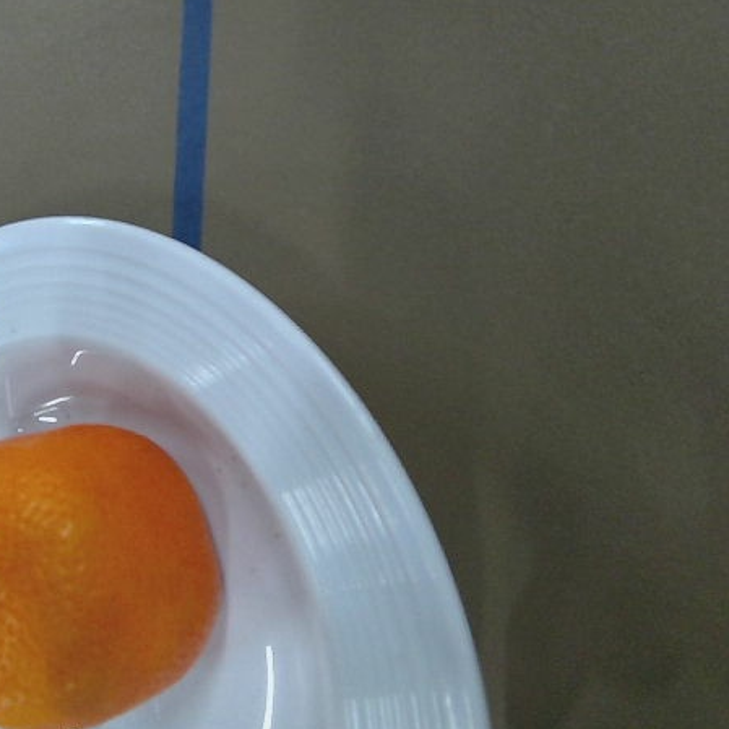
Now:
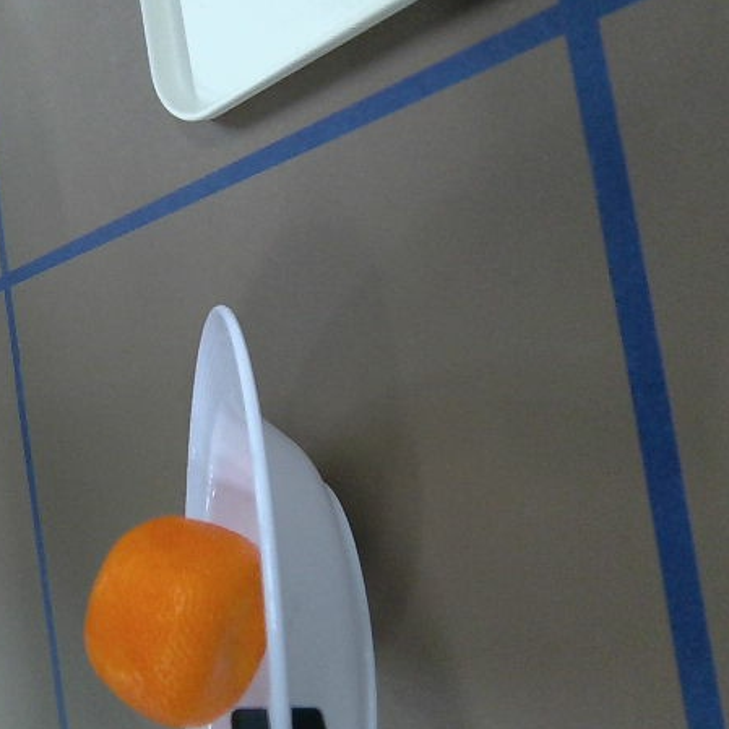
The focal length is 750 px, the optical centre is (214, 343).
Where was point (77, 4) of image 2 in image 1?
out of view
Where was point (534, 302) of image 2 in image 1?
[108, 146]
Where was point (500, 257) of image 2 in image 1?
[89, 92]
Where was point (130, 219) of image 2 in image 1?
out of view
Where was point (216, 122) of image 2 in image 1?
out of view
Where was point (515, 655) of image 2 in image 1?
hidden
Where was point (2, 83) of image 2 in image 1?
out of view
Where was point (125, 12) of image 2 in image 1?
out of view
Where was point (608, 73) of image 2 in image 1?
out of view
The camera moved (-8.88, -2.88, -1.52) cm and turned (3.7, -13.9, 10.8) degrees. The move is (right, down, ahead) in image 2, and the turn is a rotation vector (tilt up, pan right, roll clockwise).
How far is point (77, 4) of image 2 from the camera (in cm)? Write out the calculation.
In image 1: out of view, so can't triangulate
Estimated depth ~ 43.1 cm
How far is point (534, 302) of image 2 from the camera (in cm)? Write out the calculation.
In image 1: (108, 146)
Lens distortion: small
Corrected for the turn = (108, 146) rotated by (-3.7, 13.9, -10.8) degrees = (260, 204)
Disparity in x = 260 - 534 = -274 px
Pixels from centre = 260 - 214 = 46 px
Depth = (focal length * move right - pixels from centre * move ahead) / disparity = (750 * (-8.88) - 46 * (-1.52)) / (-274) = (-6660 - (-69.92)) / (-274) = -6590.08 / (-274) = 24.1 cm
